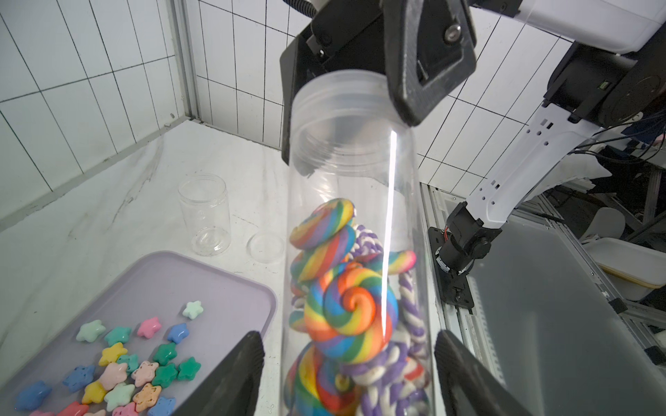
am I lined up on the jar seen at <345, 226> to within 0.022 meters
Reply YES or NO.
NO
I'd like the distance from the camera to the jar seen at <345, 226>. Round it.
The jar seen at <345, 226> lies at roughly 0.07 meters from the camera.
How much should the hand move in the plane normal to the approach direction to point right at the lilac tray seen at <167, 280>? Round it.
The in-plane displacement from the gripper axis to the lilac tray seen at <167, 280> amounts to 0.26 meters left and 0.16 meters down.
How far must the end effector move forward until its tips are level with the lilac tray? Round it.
In the gripper's forward direction, the gap from the tips to the lilac tray measures 0.20 meters.
